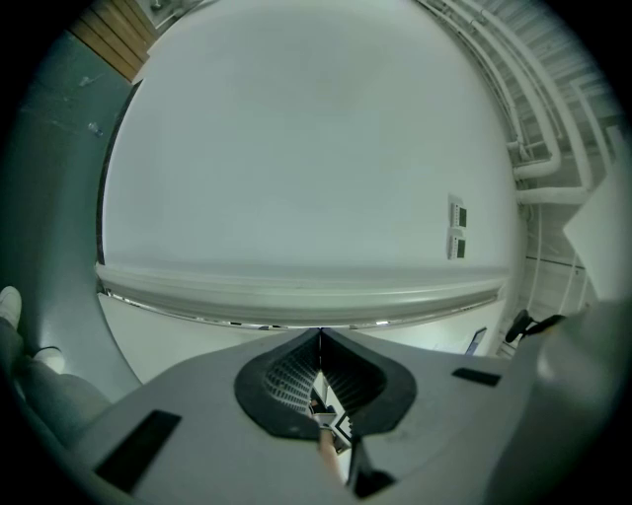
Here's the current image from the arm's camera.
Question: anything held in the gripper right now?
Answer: No, the gripper isn't holding any object.

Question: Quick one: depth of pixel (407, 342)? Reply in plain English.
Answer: Pixel (407, 342) appears at a camera distance of 402 millimeters.

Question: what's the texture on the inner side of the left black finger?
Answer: It has a ribbed, grid-like texture.

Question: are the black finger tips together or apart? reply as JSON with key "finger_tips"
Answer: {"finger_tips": "together"}

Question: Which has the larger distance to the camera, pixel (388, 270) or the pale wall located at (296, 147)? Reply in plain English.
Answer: Ranking pixel (388, 270) and the pale wall located at (296, 147) by depth, the farther comes out as pixel (388, 270).

